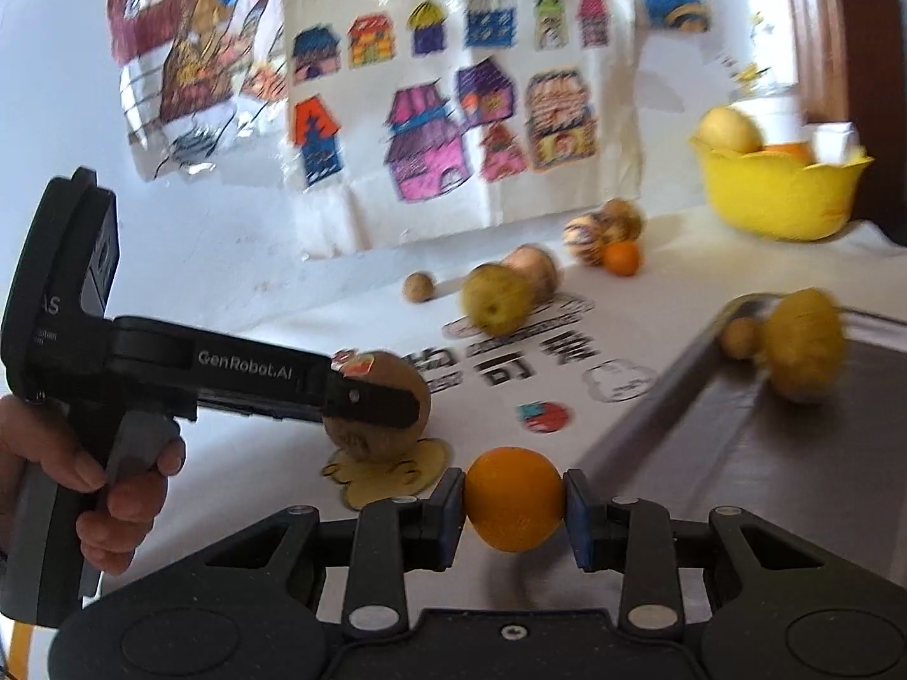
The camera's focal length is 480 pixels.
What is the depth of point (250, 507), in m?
0.225
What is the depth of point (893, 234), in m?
0.562
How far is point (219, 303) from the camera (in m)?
0.399
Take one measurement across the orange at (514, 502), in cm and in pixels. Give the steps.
True span ≈ 3.0 cm
Opposite edges: (514, 447), (514, 552)
Span in the image = 552 - 447 = 105 px
